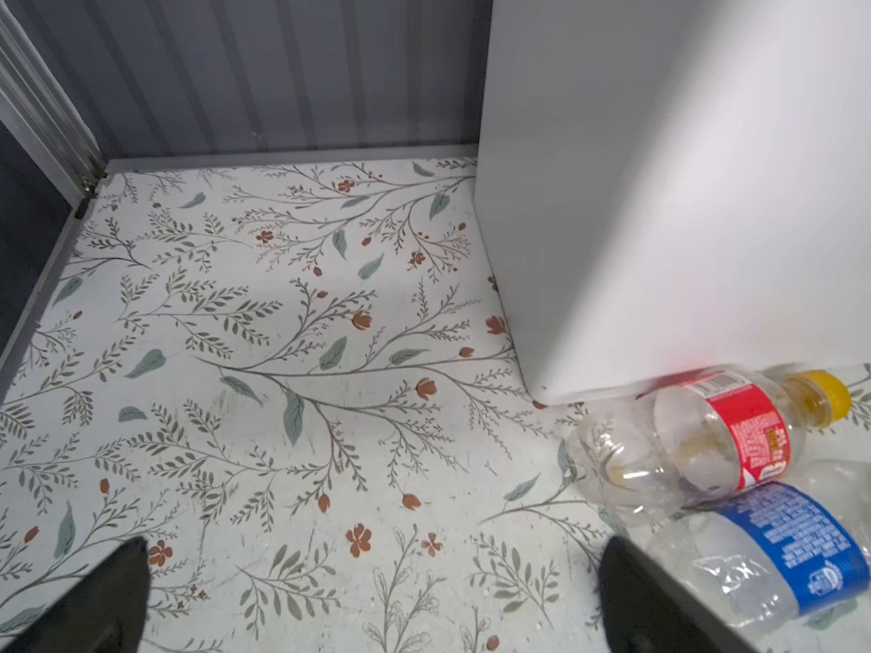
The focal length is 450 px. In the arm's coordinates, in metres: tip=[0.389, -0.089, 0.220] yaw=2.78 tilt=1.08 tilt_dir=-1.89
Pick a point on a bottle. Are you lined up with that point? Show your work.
Bottle: at (678, 447)
Going straight down, the gripper lands at: (398, 620)
Offset right in the image ~ 0.157 m
Offset up in the image ~ 0.070 m
Image right, in the arm's axes = (cos(yaw), sin(yaw)) = (cos(2.78), sin(2.78)) = (-0.935, 0.354)
Image up, in the arm's axes = (-sin(yaw), cos(yaw)) = (-0.354, -0.935)
Move = offset right * image right + offset up * image up = 0.157 * (-0.935, 0.354) + 0.070 * (-0.354, -0.935) = (-0.172, -0.010) m
Target = tip + move = (0.389, -0.089) + (-0.172, -0.010) = (0.217, -0.099) m
Length of the move = sqrt((-0.172)**2 + (-0.010)**2) = 0.172 m
Lined up (within 0.02 m)? 0.172 >= 0.02, so no
